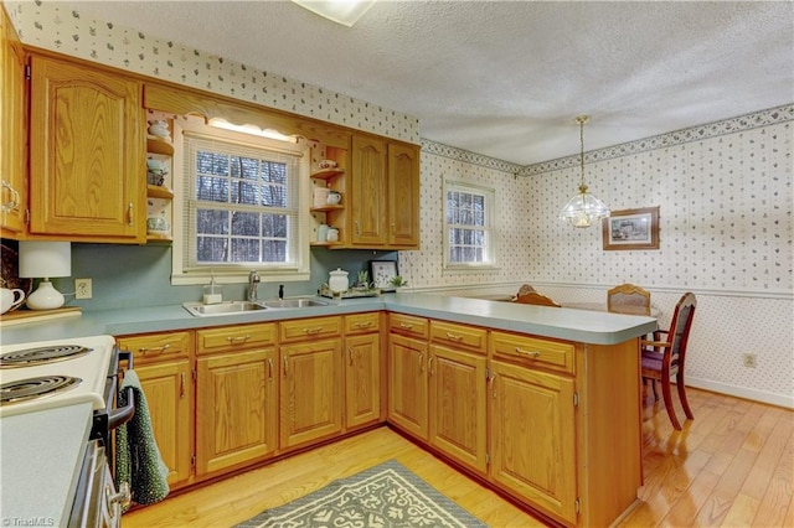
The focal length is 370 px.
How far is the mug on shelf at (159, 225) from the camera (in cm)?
222.5
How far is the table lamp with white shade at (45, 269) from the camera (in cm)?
193.7
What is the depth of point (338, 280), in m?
2.96
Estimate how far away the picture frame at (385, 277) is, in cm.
340.8
